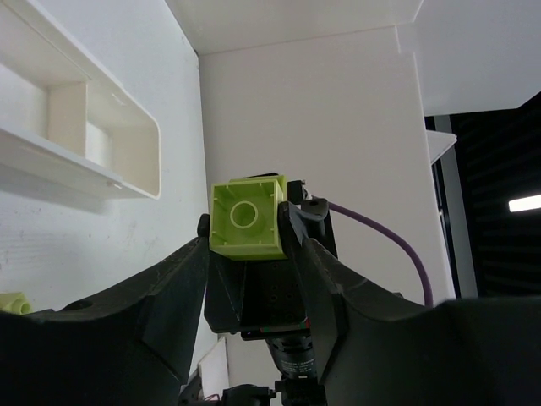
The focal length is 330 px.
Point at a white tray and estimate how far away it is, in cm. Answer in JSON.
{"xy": [73, 130], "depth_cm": 28.4}
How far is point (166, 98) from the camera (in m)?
0.586
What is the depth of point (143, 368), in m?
0.071
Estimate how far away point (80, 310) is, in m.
0.067
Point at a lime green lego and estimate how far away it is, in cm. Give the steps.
Position in the image: (245, 234)
Edge pixels: (248, 178), (248, 259)
Size in pixels = 259 - 178 = 81 px
Physical size: about 4.1 cm
Depth = focal length * physical size / size in pixels = 330 * 4.1 / 81 = 16.7 cm
